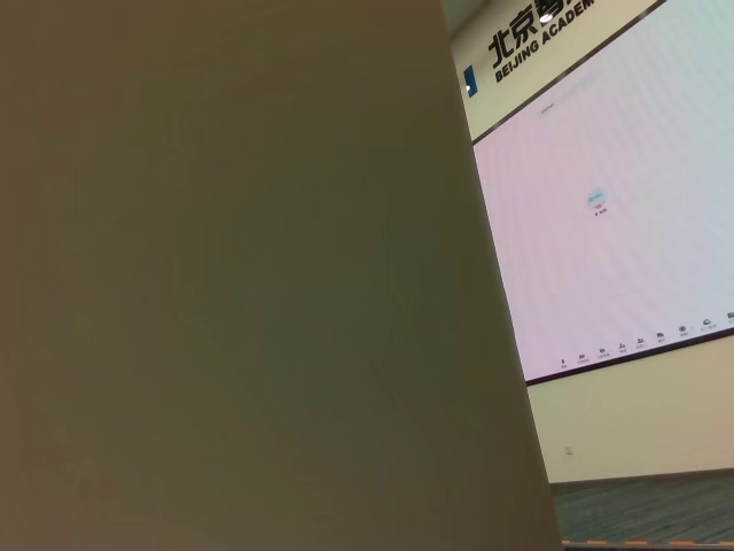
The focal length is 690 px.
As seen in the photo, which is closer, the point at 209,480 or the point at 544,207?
the point at 209,480

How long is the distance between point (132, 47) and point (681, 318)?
4.95 metres

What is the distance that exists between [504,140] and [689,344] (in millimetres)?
2388

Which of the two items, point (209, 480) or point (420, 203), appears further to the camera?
point (420, 203)

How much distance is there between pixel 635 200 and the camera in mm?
5066

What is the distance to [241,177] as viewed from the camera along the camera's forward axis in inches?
20.05

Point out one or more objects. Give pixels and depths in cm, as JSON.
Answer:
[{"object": "large lit screen", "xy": [608, 219], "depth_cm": 526.3}, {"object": "beige pillar", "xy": [231, 277], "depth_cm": 48.4}]

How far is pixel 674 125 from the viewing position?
478.1cm

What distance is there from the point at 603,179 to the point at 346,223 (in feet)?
16.73

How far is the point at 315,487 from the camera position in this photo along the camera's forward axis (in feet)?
1.56

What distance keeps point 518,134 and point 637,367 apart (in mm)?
2195

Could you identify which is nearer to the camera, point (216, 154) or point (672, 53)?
point (216, 154)

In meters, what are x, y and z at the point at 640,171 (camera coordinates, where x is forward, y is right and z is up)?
(5.016, 1.902, 0.758)

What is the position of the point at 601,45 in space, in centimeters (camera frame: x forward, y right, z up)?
(530.0, 171.2, 175.5)

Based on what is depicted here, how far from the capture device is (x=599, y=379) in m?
5.50

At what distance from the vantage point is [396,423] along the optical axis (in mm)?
524

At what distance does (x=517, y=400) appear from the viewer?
592 millimetres

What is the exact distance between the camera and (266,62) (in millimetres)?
547
